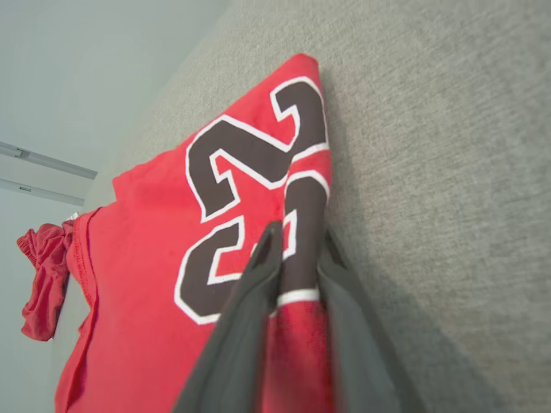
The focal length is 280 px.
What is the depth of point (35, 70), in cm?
67.5
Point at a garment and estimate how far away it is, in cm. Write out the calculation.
Position in the image: (44, 244)
Edge pixels: (33, 339), (46, 223)
Span in the image = √((46 − 33)² + (339 − 223)²) = 117 px
True span ≈ 19.6 cm
Distance from the camera = focal length × true span ÷ span in the image = 280 × 19.6 ÷ 117 = 46.9 cm
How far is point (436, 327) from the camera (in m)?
0.082
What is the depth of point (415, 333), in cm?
8.5
